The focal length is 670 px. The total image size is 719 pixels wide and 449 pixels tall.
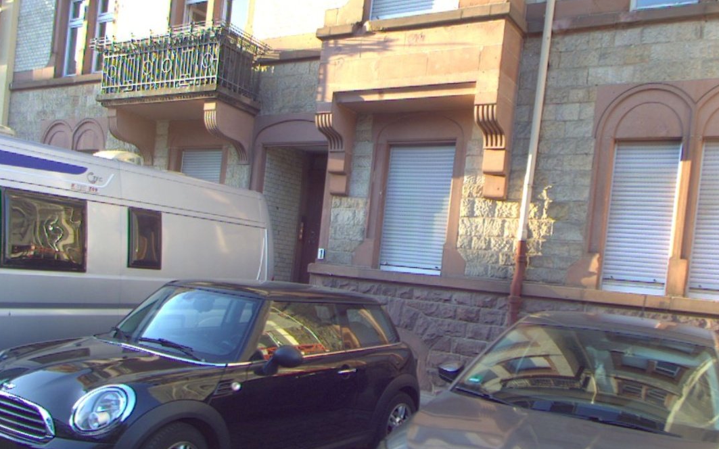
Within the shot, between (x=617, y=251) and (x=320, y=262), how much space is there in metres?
4.43

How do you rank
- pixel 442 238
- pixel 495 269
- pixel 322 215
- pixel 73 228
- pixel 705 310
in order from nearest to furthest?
pixel 73 228, pixel 705 310, pixel 495 269, pixel 442 238, pixel 322 215

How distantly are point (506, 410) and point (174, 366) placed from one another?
208cm

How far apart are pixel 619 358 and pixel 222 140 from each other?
877cm

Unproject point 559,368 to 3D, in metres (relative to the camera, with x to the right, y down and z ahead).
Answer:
(1.44, 0.99, 4.68)

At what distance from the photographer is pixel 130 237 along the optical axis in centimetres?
673

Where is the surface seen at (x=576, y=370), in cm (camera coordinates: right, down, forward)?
(155, 100, 462)

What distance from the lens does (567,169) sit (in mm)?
8567

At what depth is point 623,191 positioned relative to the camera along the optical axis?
27.3 ft

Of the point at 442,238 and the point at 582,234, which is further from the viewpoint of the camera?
the point at 442,238

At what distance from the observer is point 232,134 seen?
1123 cm

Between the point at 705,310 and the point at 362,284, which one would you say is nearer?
the point at 705,310

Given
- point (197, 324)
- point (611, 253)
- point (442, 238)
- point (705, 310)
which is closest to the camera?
point (197, 324)

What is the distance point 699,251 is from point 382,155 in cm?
456

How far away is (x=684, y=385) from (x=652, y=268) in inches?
163

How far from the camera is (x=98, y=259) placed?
21.0 ft

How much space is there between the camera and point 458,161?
9.46 m

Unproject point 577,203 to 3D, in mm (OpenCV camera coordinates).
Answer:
(2756, -256, 8424)

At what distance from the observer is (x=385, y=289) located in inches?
380

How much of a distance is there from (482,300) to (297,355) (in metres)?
4.89

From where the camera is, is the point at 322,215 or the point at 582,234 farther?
the point at 322,215

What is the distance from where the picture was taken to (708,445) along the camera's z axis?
2.83m

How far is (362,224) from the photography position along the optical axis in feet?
33.3
